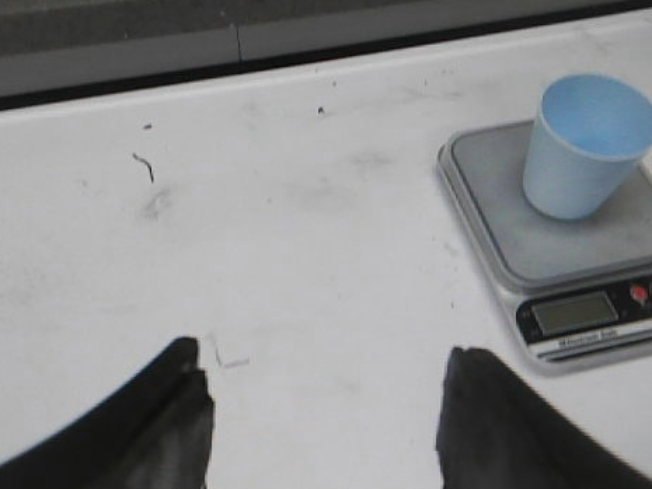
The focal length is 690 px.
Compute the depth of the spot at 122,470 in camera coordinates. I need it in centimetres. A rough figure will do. That's 8 cm.
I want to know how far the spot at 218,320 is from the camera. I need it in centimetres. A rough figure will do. Roughly 48 cm.
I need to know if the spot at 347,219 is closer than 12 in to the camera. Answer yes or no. No
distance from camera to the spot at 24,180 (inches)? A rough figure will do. About 21 in.
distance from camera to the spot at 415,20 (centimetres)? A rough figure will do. About 63 cm.
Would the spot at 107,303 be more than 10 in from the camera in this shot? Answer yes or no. Yes
